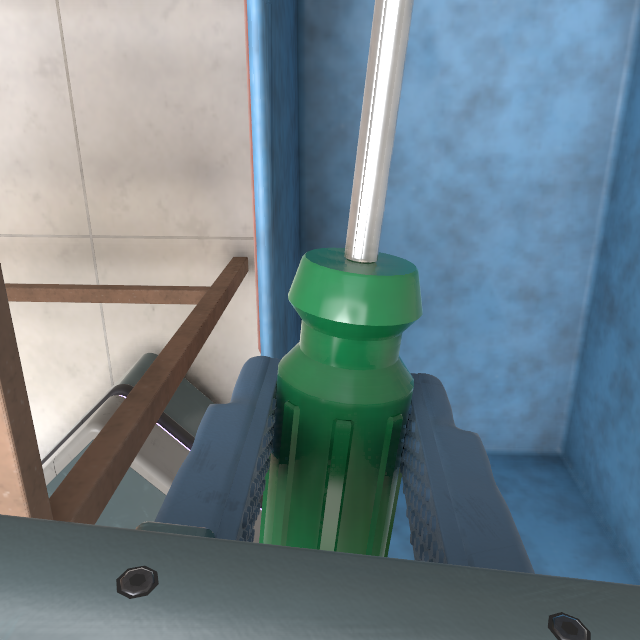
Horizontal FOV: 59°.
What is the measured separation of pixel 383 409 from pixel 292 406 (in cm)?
2.1

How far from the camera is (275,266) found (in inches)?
10.49

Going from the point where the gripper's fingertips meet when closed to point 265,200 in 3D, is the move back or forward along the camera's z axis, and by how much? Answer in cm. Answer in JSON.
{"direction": "forward", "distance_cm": 7.6}

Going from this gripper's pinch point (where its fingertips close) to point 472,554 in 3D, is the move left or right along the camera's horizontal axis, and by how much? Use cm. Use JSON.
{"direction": "right", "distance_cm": 1.9}

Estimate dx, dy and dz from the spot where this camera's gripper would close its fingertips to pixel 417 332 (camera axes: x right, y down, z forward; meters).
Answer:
(0.067, -0.012, 0.258)

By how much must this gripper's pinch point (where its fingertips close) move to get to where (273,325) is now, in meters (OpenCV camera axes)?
(-0.027, -0.019, 0.101)

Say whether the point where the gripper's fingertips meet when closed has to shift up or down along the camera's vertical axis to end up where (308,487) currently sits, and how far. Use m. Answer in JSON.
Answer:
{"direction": "down", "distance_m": 0.019}

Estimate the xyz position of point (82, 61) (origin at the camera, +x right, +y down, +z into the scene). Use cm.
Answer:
(-33.5, -36.5, 79.8)

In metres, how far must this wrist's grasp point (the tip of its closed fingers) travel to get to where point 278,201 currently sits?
0.139

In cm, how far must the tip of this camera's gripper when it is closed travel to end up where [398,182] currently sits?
25.3

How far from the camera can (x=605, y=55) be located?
13.77 inches

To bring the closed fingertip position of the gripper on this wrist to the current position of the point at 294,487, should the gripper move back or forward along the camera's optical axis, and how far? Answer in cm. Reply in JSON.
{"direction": "back", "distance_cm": 2.2}

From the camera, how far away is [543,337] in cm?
41.7

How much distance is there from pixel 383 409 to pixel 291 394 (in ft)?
0.072

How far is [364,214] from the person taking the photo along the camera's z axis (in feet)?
0.421

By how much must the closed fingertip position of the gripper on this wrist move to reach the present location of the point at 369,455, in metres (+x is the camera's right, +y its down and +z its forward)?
(0.006, 0.011, -0.027)

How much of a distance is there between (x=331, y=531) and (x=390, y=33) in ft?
0.373

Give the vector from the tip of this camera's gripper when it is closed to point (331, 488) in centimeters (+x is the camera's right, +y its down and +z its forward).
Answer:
(-0.3, 1.9, -2.7)

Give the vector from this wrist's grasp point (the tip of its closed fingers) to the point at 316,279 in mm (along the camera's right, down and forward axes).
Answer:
(-7, -31, -36)

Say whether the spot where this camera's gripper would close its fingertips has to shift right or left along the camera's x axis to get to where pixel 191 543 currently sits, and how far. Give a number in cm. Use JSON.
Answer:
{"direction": "left", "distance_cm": 2.2}
